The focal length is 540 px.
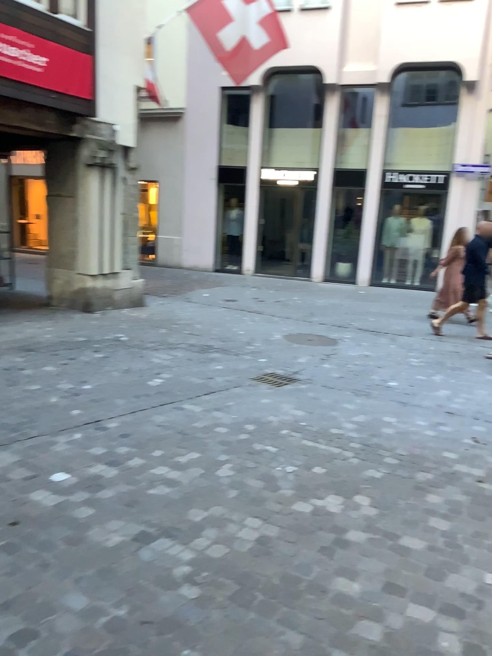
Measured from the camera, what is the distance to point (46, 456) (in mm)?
3074

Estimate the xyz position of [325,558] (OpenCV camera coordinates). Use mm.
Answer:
(337, 997, 2279)

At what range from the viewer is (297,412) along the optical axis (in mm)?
4250

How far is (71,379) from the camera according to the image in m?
4.59

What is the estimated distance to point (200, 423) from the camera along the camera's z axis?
12.6 ft

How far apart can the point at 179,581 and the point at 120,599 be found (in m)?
0.23

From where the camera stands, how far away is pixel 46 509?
8.16 ft

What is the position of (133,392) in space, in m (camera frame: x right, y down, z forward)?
(-0.91, 0.58, 4.41)

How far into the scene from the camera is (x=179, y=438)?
3510mm

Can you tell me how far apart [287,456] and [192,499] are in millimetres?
849

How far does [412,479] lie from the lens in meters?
3.20

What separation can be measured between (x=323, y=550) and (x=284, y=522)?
26cm

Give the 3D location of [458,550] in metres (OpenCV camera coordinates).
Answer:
(0.96, 1.03, 2.43)

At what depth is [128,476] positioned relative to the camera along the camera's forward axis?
290cm

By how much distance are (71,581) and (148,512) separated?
22.8 inches

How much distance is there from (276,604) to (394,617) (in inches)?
16.7

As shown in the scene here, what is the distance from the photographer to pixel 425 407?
468 centimetres
